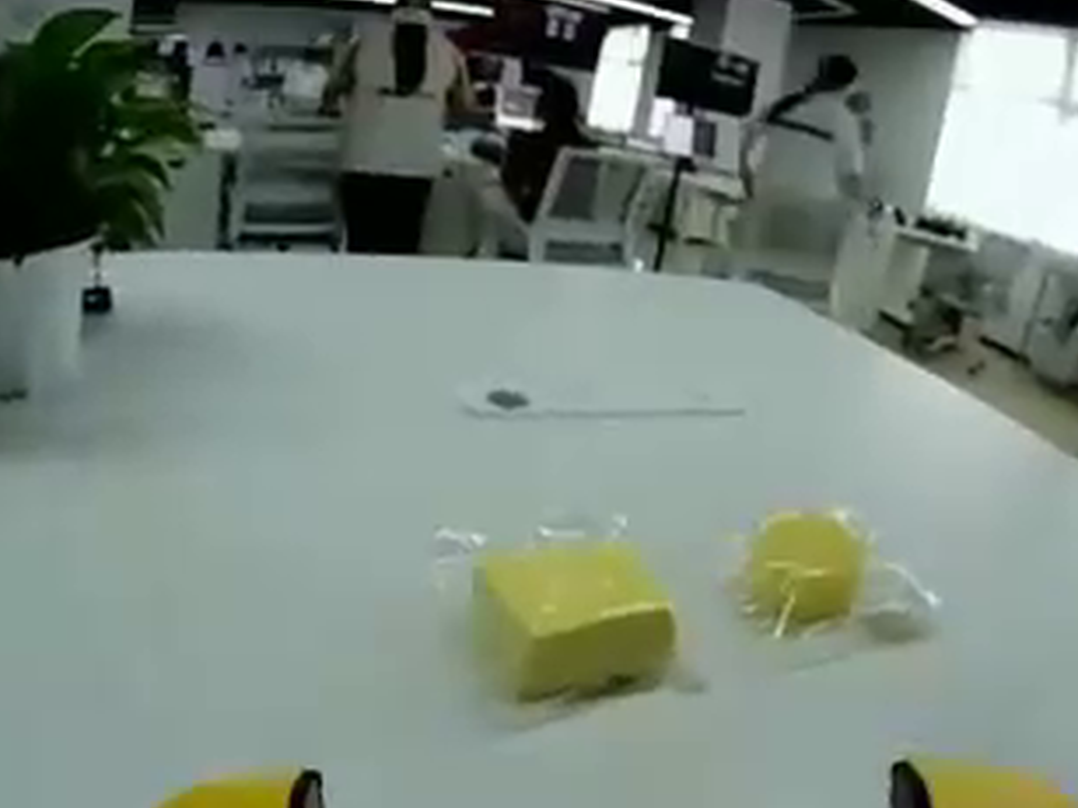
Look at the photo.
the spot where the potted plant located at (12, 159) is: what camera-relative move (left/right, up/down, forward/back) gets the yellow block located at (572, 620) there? Left 0.443 meters / up 0.300 meters / forward 0.055 meters
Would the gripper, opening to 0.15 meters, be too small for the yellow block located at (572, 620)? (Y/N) N
